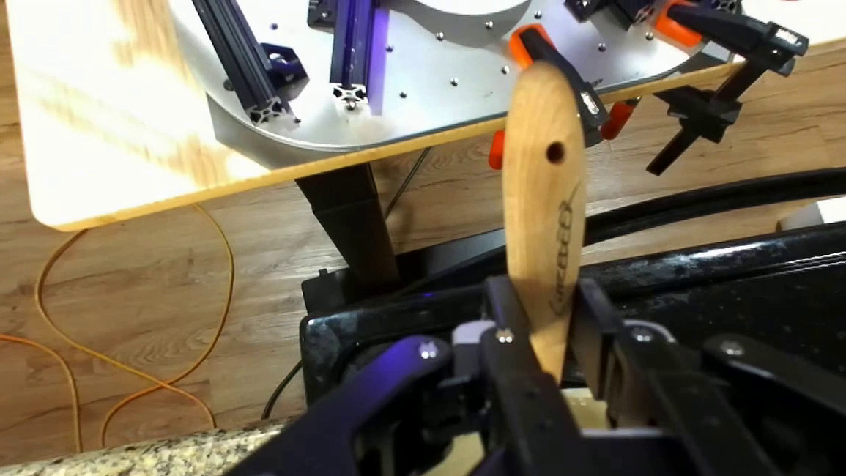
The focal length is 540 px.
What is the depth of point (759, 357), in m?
0.117
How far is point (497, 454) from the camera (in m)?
0.089
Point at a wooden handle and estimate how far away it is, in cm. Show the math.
Pixel: (545, 158)
Edges: (505, 221), (584, 221)
Size in pixels = 584 - 505 = 79 px
True size: about 2.2 cm
Depth = focal length * true size / size in pixels = 540 * 2.2 / 79 = 15.0 cm
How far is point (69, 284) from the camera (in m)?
1.264
